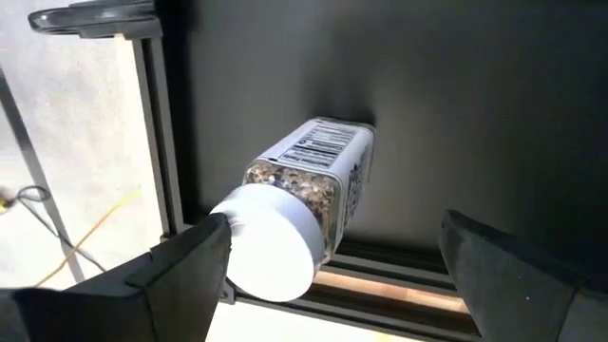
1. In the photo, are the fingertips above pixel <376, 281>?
Yes.
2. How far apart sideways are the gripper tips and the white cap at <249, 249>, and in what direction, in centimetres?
Looks like 3.1 cm left.
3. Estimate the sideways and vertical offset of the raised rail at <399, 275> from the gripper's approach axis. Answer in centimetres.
It's 6.3 cm right and 10.3 cm down.
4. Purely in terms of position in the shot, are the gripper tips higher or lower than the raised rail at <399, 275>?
The gripper tips are higher in the shot.
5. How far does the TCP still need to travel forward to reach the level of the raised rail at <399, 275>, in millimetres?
Around 105 mm forward.
